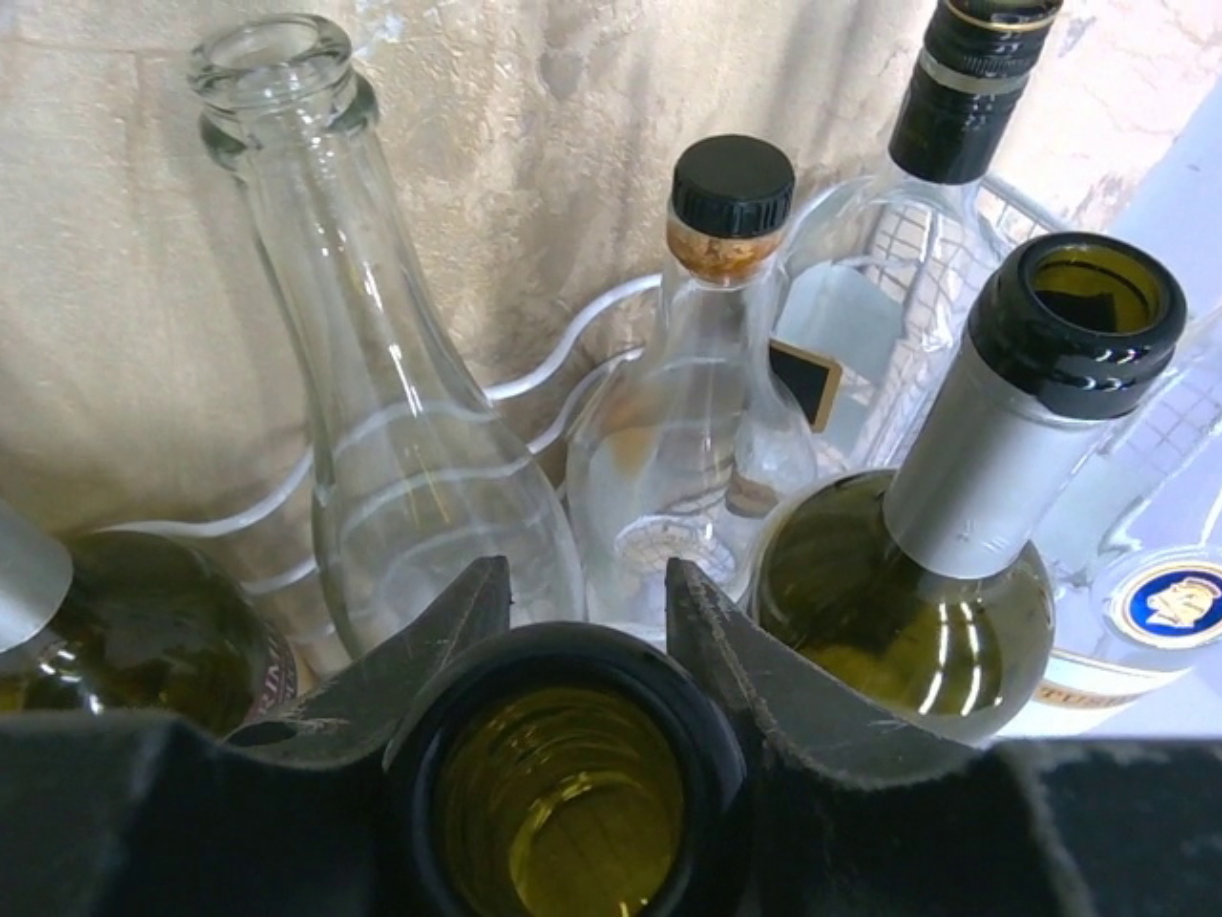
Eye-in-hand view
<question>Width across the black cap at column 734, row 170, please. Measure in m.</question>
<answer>About 0.028 m</answer>
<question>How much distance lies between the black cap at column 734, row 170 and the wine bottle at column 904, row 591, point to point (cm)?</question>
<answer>About 10.3 cm</answer>
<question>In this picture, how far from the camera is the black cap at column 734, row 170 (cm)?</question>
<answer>About 19.2 cm</answer>
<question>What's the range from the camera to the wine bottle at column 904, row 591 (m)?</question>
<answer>About 0.184 m</answer>
